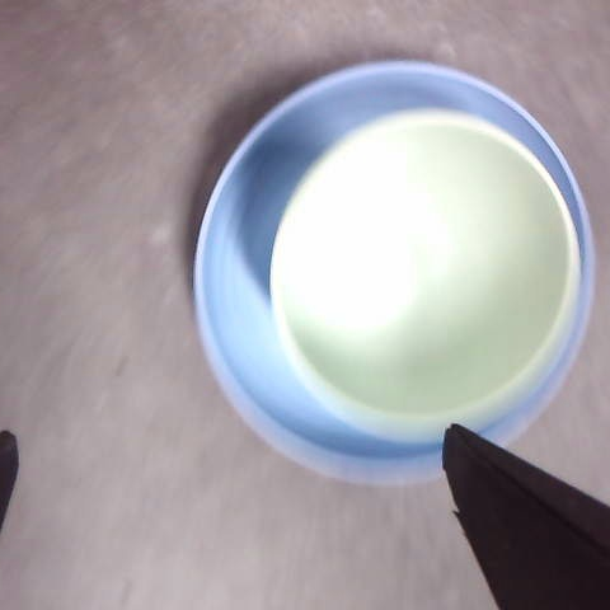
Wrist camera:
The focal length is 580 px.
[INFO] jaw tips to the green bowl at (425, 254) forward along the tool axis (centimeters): 18.3
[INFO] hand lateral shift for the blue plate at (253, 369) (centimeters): right by 0.9
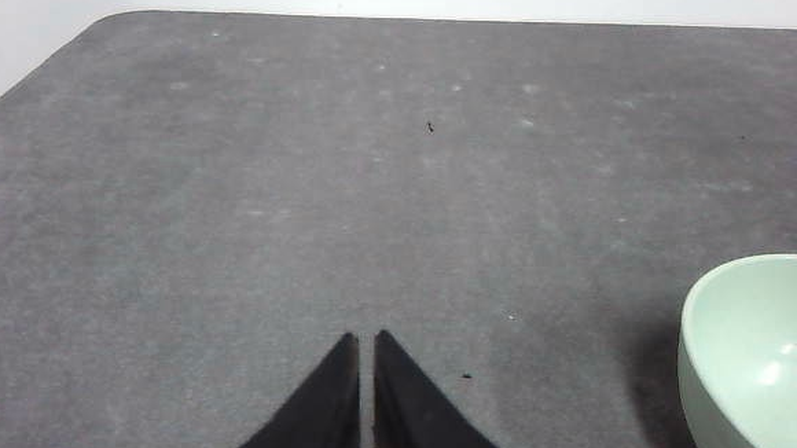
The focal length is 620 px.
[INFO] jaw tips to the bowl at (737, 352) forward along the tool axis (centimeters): 11.5
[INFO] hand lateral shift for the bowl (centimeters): right by 15.1
